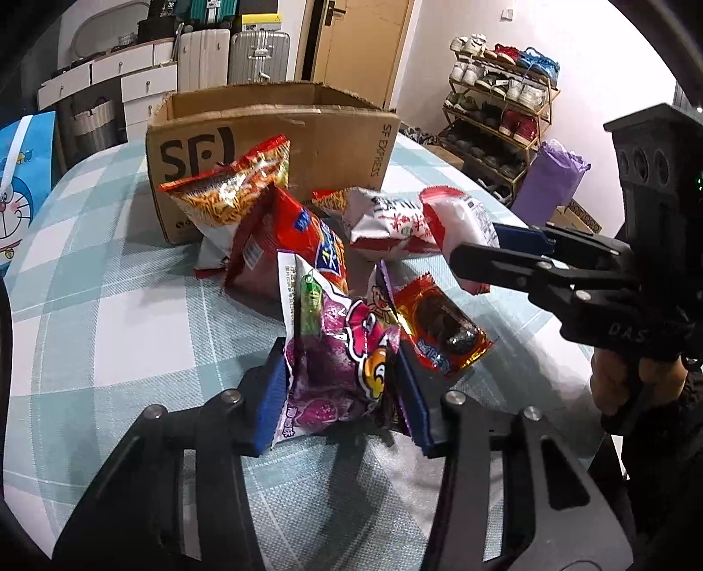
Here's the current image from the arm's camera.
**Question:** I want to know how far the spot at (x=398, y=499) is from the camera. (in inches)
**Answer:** 5.0 in.

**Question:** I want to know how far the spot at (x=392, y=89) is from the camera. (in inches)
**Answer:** 98.2 in.

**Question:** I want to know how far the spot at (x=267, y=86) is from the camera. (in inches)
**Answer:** 12.6 in.

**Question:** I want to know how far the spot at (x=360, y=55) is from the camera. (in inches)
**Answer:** 80.0 in.

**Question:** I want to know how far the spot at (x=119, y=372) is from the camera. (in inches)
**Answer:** 5.5 in.

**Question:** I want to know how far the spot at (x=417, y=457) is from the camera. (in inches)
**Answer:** 5.8 in.

